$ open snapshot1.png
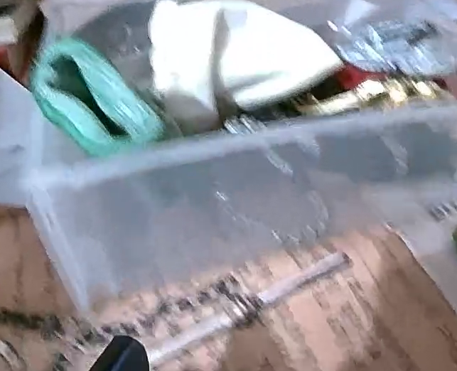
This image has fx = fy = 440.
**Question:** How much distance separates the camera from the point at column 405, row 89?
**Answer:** Roughly 205 millimetres from the viewpoint.

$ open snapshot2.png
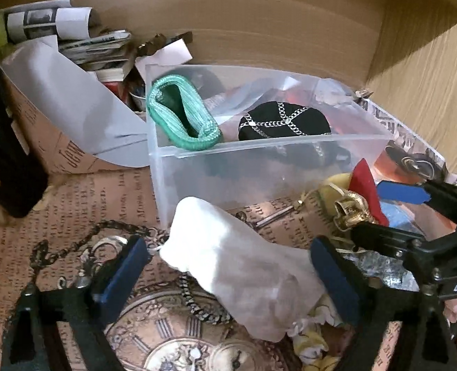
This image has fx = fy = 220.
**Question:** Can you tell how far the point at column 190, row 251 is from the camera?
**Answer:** 96 millimetres from the camera.

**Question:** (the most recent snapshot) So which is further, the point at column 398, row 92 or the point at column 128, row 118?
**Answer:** It's the point at column 398, row 92.

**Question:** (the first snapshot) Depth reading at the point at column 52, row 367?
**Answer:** Maybe 159 millimetres.

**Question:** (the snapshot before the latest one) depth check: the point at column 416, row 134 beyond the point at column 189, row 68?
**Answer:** no

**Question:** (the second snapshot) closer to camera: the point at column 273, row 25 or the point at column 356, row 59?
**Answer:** The point at column 273, row 25 sits closer.

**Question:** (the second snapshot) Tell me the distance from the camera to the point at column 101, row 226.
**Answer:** 156 millimetres or so.

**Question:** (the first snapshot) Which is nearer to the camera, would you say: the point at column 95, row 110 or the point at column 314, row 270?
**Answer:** I'd say the point at column 95, row 110.

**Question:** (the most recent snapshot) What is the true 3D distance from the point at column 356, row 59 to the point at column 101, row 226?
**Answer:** Roughly 558 millimetres.

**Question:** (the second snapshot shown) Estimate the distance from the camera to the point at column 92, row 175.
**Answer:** 189 millimetres.

